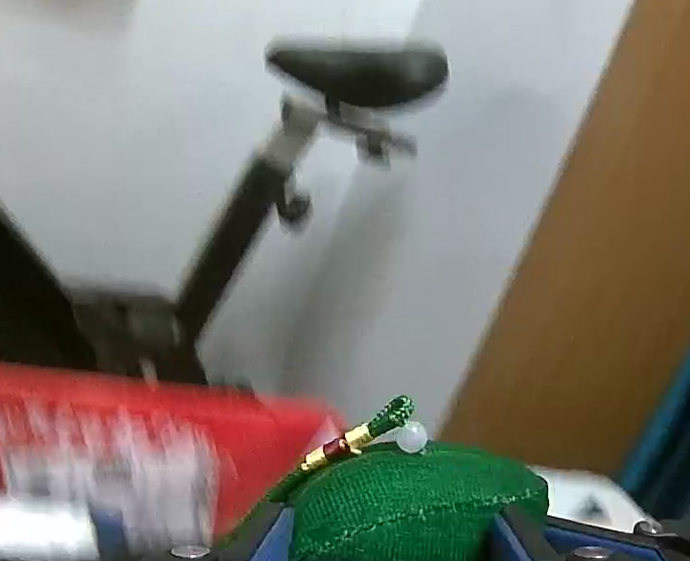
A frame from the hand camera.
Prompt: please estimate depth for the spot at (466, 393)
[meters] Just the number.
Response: 0.874

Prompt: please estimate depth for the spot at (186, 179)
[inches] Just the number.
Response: 46.3

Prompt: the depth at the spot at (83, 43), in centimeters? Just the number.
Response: 102.9

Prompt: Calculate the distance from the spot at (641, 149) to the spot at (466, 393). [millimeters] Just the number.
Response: 365

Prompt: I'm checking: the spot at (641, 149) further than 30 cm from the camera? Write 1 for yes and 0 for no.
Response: 1

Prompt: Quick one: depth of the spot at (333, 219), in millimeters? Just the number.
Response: 1316

